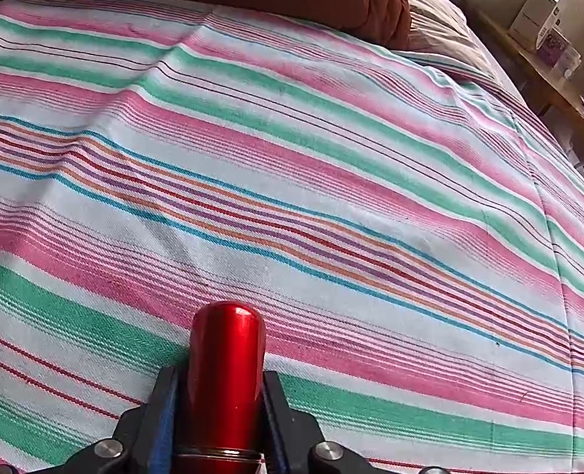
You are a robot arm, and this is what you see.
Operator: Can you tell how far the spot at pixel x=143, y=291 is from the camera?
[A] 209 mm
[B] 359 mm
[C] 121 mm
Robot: [C]
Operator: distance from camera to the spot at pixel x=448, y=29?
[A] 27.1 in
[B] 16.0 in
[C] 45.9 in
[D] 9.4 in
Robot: [B]
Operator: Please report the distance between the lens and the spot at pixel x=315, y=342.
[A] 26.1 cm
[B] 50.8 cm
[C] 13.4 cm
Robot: [C]
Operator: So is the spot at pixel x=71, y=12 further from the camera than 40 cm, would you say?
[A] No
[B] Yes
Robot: [A]
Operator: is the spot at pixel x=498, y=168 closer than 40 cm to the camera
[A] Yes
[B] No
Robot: [A]
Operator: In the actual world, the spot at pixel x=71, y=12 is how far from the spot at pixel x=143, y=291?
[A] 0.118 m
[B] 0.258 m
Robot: [B]
